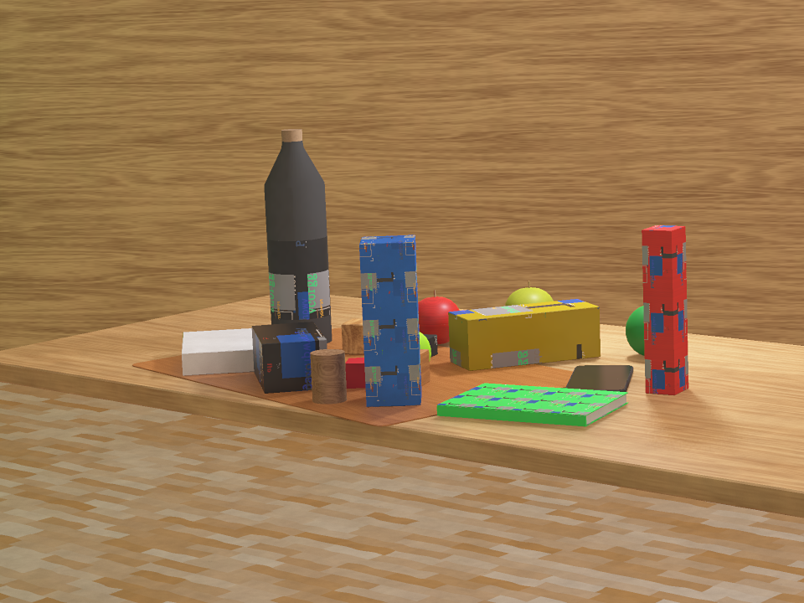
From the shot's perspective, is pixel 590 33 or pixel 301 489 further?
pixel 590 33

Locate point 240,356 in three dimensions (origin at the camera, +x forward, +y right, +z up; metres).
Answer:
(2.927, -0.220, -0.075)

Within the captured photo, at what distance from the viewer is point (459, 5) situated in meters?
5.981

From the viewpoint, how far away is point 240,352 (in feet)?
9.601

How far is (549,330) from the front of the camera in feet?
9.531

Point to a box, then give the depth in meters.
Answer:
(286, 355), 2.782 meters

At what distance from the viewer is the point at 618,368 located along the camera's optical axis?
2.816 meters

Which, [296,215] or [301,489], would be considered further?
[301,489]

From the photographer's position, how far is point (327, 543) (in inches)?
180.25

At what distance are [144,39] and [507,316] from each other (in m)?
3.534

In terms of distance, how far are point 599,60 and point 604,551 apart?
1899mm

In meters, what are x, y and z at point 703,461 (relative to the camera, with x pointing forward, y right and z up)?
(2.337, 0.329, -0.175)

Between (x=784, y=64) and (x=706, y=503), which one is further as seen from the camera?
(x=784, y=64)

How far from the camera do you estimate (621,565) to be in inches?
170.50

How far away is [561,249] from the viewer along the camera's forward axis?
603.1 centimetres

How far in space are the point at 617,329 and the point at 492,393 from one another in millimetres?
525

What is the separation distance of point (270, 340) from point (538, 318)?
37.0 cm

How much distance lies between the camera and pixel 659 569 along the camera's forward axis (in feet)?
14.079
